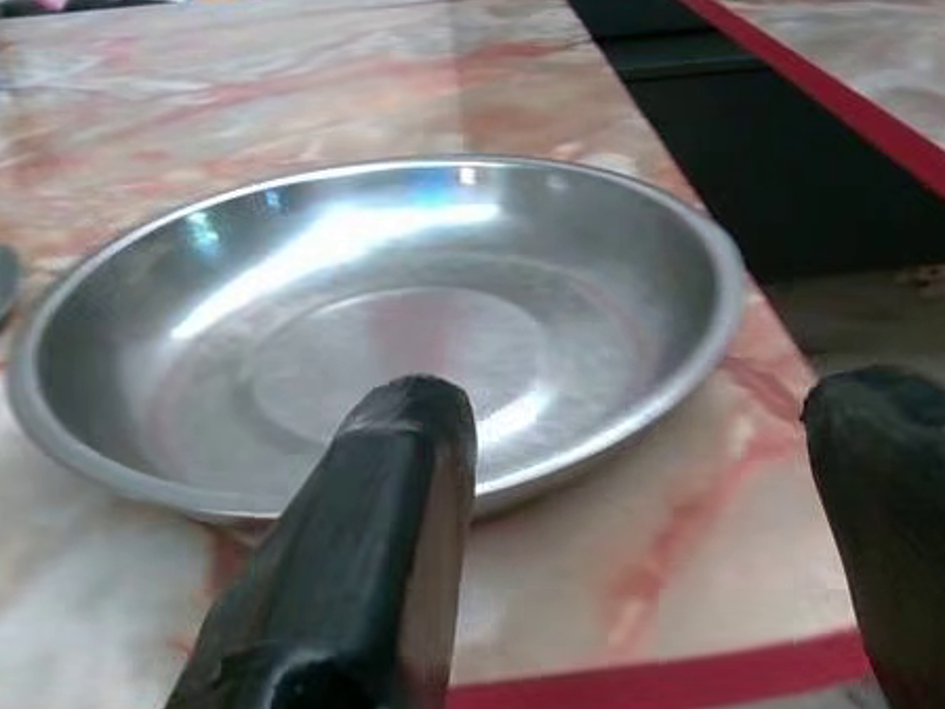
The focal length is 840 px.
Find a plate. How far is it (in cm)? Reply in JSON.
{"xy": [377, 327], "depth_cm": 25.7}
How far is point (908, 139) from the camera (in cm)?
37.0
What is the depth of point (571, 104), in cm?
46.7
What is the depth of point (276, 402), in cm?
22.8
